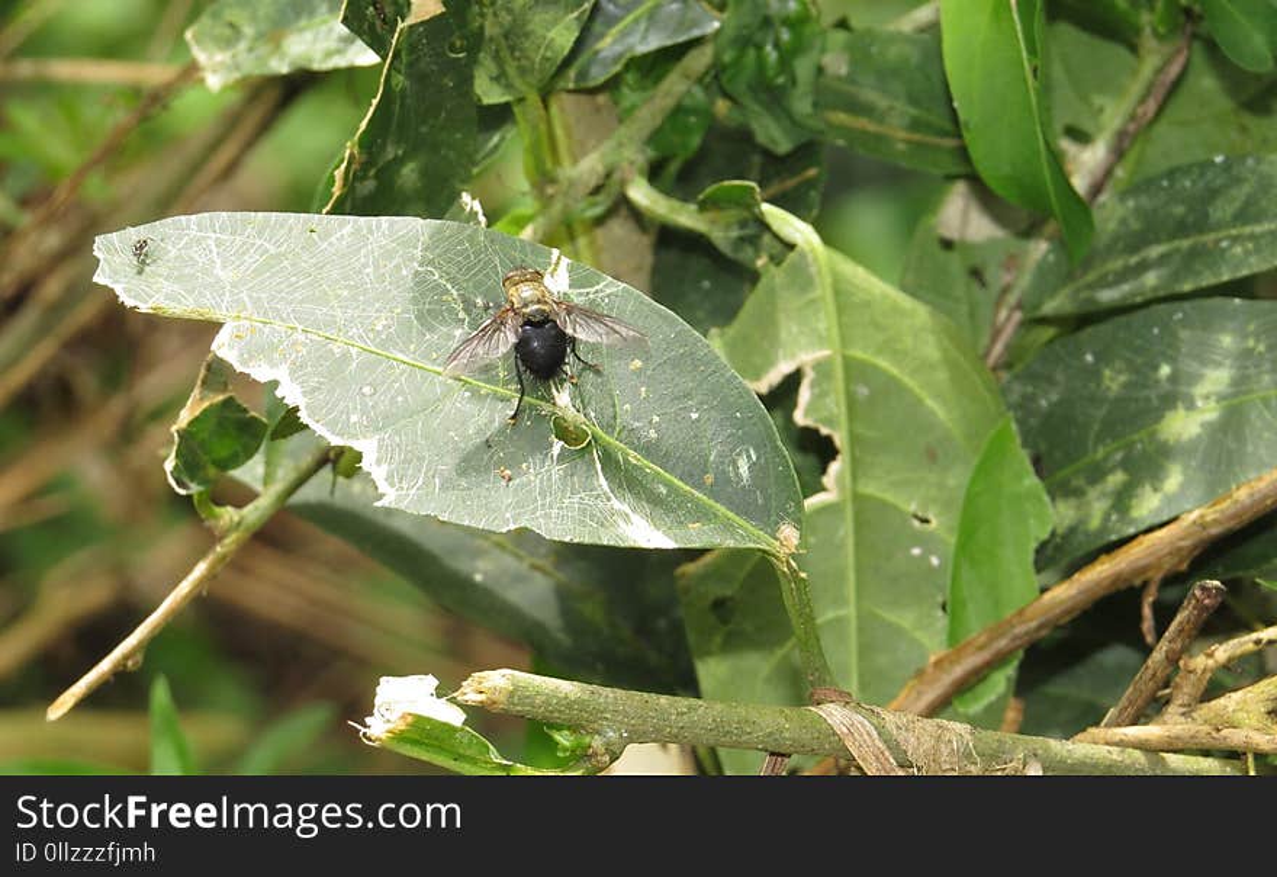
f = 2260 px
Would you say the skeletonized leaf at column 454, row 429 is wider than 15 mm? Yes
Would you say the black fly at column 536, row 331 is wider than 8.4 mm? Yes
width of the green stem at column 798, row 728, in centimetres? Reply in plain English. The width across the green stem at column 798, row 728 works out to 0.4 cm.
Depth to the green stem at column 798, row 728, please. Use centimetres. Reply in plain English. From the viewpoint of this photo, the green stem at column 798, row 728 is 22.6 cm away.
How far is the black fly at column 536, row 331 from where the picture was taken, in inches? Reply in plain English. Seen from the camera, the black fly at column 536, row 331 lies at a depth of 9.2 in.
